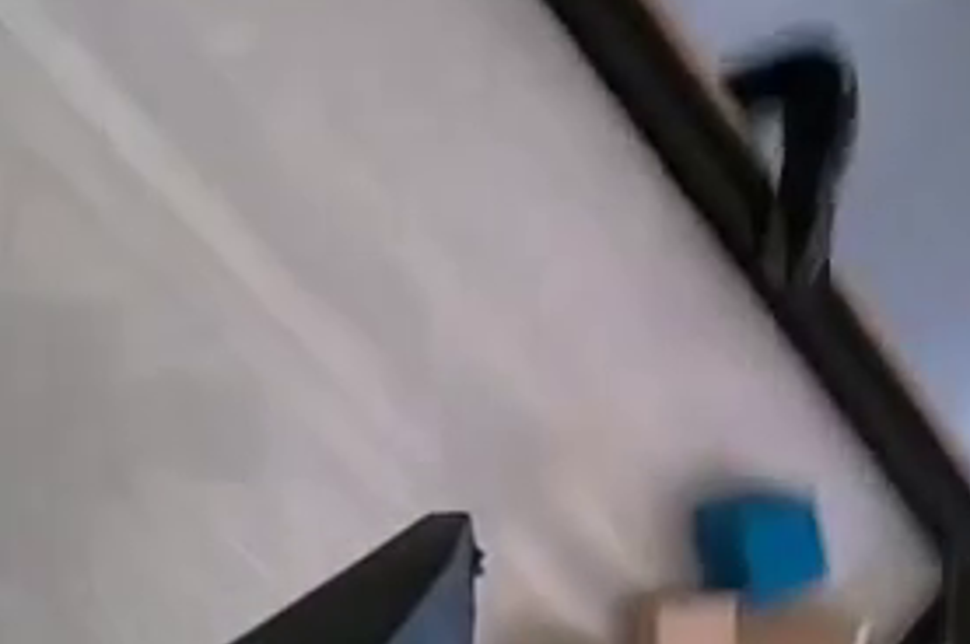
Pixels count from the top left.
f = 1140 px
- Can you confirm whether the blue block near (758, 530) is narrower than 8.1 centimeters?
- yes
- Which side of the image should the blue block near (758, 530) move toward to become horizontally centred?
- left
